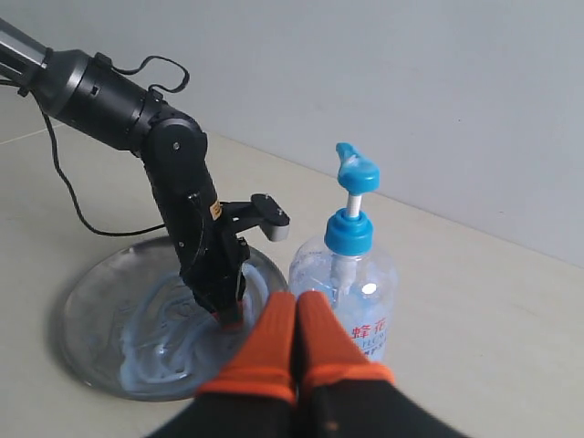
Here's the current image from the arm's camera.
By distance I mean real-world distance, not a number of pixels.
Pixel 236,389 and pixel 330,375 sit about 0.016 m from each other.
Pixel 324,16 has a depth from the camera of 0.719 m.
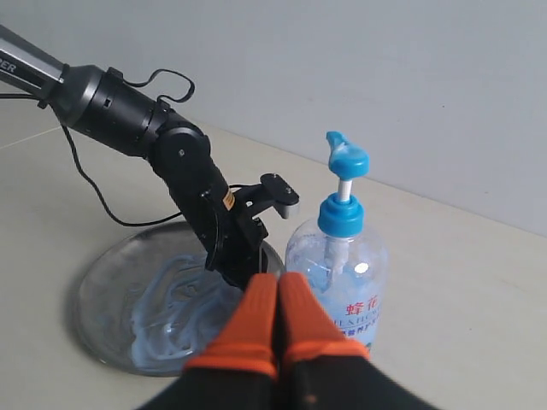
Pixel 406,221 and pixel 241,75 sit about 0.439 m from each other.
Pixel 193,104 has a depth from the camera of 0.990 m.
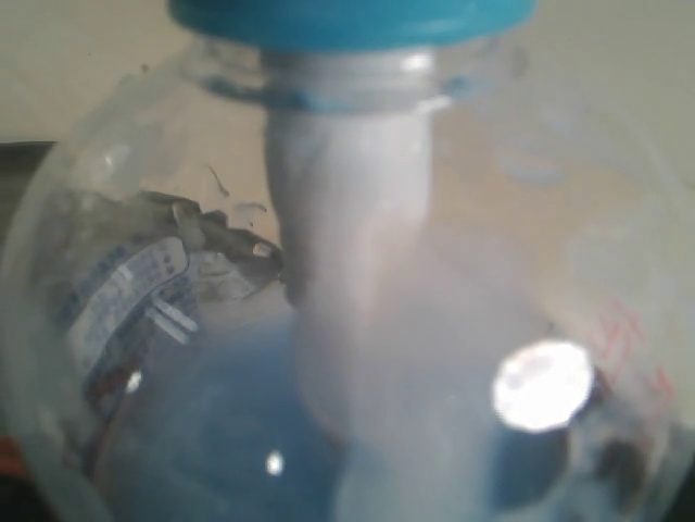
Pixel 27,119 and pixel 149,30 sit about 0.158 m from each other.
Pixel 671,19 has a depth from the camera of 0.363 m.
